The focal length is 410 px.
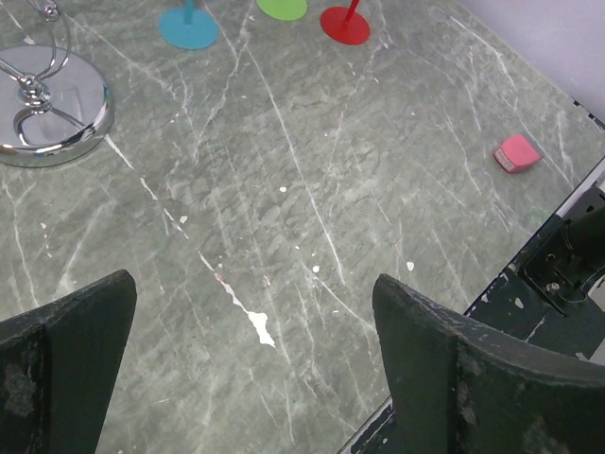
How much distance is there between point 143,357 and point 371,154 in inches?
13.26

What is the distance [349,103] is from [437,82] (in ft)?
0.490

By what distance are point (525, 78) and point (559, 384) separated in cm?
70.8

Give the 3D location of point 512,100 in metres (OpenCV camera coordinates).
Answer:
(0.304, -0.183, 0.615)

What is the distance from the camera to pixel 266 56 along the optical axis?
52.4 cm

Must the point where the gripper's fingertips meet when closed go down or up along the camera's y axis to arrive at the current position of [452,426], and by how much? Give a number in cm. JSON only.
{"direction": "down", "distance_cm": 2.3}

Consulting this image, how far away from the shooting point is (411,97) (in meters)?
0.562

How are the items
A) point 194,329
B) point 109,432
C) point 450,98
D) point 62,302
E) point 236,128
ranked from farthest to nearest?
point 450,98, point 236,128, point 194,329, point 109,432, point 62,302

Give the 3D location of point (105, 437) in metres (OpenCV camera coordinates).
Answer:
(-0.155, 0.165, 0.306)

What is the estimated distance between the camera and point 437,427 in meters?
0.094

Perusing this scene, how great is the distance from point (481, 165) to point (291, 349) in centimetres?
34.8

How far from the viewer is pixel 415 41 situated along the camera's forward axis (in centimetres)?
61.6

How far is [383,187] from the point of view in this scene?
0.483m

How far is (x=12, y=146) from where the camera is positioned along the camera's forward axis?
1.194 ft

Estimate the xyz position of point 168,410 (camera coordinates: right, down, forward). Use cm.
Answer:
(-11.0, 15.1, 32.7)

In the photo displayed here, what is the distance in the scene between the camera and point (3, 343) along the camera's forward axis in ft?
0.243

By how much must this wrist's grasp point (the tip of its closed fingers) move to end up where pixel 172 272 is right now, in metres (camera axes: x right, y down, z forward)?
(-0.104, 0.025, 0.227)

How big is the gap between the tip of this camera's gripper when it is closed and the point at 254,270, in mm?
253

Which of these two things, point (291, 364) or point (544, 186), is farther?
point (544, 186)

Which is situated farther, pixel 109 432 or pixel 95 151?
pixel 95 151

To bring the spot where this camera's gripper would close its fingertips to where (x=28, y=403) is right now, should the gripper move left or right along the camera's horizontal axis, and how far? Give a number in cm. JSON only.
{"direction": "left", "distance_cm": 3.8}

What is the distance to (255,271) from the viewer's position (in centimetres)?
39.7

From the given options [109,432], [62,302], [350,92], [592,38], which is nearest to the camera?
[62,302]

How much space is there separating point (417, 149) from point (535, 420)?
1.611 feet

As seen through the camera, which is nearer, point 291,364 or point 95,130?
point 291,364

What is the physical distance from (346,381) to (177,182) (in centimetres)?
25.7

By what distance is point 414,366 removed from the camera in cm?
10.8
